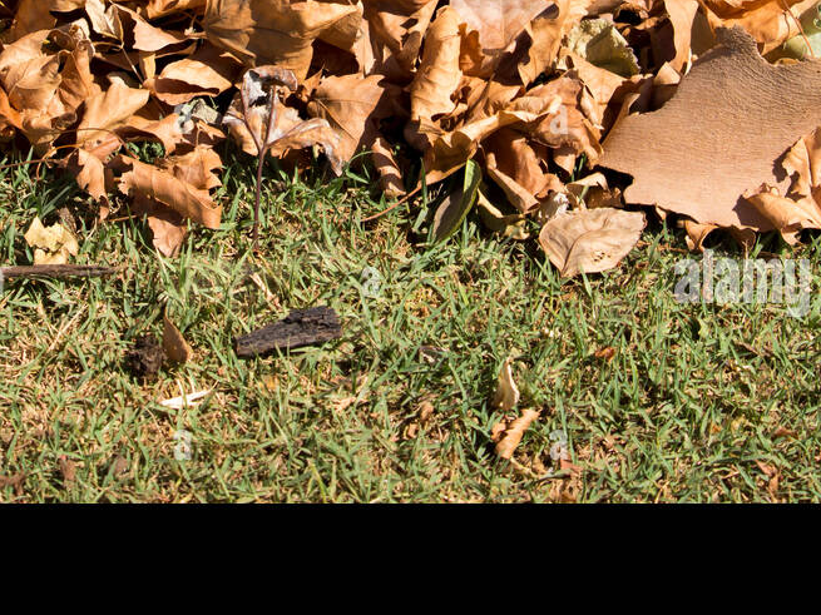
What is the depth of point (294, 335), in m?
1.12
